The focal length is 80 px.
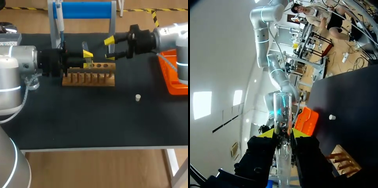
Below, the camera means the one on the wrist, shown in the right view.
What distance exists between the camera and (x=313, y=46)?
3.513 m

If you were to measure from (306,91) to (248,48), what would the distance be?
2656mm

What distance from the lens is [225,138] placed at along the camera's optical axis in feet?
7.157

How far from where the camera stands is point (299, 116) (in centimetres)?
58.6

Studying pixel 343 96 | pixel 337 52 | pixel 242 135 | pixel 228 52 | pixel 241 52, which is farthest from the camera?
pixel 242 135

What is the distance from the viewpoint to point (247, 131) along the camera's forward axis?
471.2 centimetres

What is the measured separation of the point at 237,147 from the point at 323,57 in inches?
218.13

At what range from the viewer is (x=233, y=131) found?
2.818 meters

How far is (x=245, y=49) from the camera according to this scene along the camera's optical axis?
2.495 m

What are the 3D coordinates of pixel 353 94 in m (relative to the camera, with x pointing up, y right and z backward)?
(0.002, 0.259, -0.230)

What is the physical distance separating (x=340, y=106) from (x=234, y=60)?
274.0 cm

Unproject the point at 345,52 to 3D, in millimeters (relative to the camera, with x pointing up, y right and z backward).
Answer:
(832, 1211, -1151)

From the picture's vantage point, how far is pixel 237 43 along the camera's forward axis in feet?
6.196

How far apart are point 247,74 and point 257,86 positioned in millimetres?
1646

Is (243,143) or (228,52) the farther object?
(243,143)

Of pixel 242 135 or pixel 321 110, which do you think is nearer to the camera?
pixel 321 110

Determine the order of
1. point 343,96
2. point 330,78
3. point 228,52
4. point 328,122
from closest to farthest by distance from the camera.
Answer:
point 343,96, point 328,122, point 330,78, point 228,52

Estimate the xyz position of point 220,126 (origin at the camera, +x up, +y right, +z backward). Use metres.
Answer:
(-0.993, -2.012, -1.910)

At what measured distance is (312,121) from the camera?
0.452m

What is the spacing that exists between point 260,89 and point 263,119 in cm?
196.1

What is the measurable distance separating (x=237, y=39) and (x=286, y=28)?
171.01 inches

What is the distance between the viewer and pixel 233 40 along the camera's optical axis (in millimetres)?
1662
